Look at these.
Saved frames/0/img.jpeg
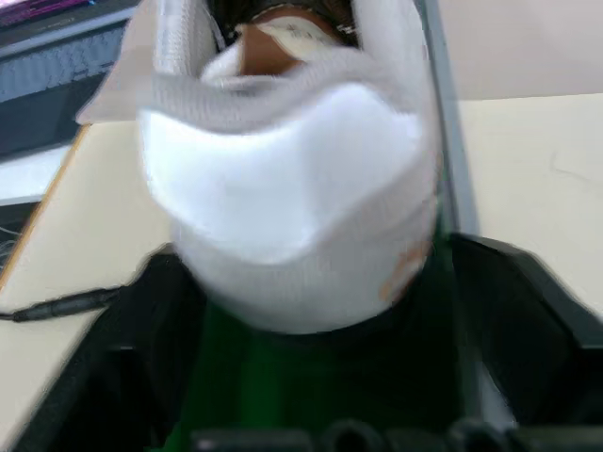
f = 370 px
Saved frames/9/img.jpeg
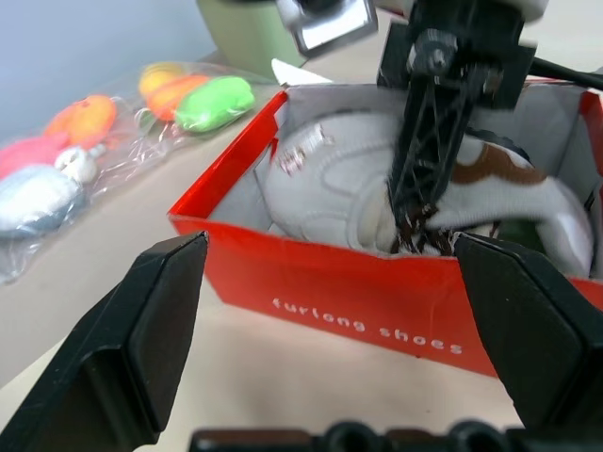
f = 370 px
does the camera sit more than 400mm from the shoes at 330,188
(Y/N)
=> N.
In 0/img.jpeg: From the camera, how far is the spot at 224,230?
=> 63mm.
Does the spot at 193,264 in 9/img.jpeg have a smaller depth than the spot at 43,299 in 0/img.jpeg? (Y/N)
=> Y.
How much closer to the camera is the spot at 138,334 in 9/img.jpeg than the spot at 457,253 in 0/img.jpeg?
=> 34mm.
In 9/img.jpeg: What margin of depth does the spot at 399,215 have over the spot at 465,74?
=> 29mm.
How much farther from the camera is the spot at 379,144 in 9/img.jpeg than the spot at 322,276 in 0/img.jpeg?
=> 120mm.
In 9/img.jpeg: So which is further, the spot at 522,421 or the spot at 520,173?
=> The spot at 520,173.
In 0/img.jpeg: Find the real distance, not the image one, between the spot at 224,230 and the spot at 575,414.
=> 67mm.
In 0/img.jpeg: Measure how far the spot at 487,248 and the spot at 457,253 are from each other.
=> 12mm.
